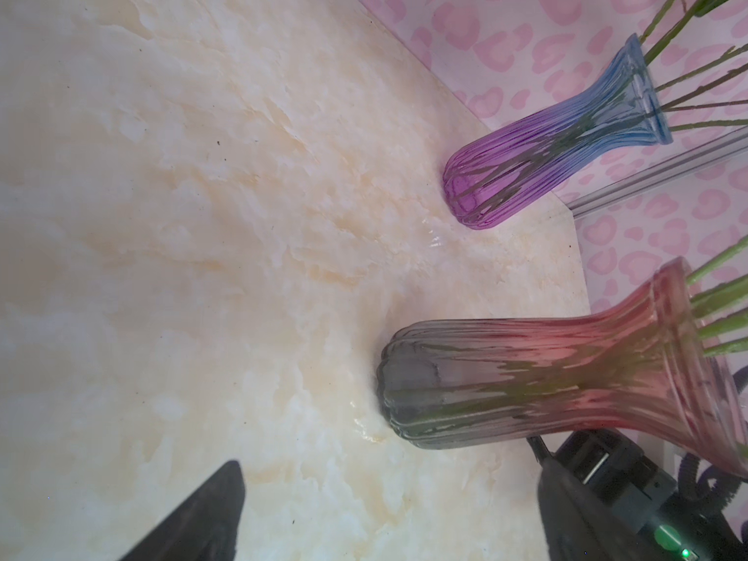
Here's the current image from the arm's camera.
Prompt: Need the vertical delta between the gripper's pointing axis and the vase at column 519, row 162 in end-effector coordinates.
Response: 43 mm up.

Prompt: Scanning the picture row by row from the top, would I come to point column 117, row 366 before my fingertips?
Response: Yes.

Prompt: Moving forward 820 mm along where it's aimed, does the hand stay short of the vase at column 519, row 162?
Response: No.

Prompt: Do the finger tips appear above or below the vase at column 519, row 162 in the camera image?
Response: Below.

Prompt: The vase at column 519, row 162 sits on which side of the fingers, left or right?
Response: Right.

